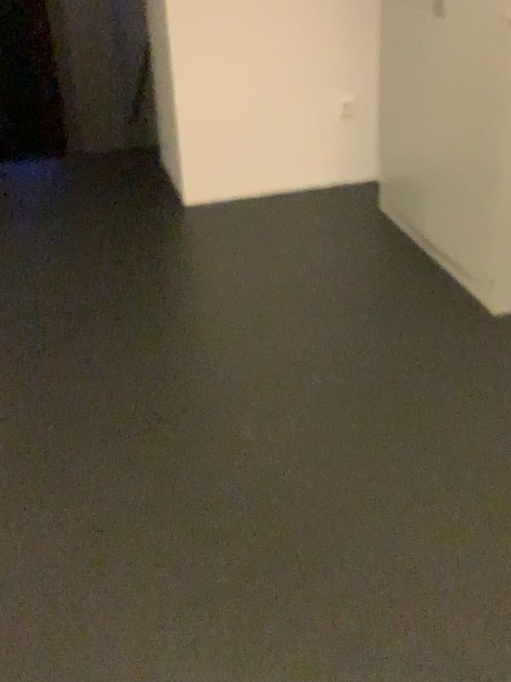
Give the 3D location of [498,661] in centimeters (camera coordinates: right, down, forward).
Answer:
(45, 60, 177)

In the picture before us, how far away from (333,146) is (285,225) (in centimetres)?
54

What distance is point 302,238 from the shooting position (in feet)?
11.6

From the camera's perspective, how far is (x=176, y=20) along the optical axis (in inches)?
140

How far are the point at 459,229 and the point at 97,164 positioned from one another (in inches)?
82.2

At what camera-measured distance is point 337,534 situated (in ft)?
6.87

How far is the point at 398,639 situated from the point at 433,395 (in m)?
0.88

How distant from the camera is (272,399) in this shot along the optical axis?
2.59 metres

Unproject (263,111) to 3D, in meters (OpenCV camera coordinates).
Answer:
(0.03, -0.94, 3.83)

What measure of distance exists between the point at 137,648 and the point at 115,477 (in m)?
0.55

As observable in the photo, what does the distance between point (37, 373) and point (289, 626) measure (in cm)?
122

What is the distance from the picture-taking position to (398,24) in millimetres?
3285

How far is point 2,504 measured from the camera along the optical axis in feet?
7.40

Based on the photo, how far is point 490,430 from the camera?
2.41 meters

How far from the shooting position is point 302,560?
2028 millimetres

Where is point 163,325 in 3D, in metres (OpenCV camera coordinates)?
(-0.29, -0.05, 2.97)

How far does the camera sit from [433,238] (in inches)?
129

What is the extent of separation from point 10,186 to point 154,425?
7.06ft
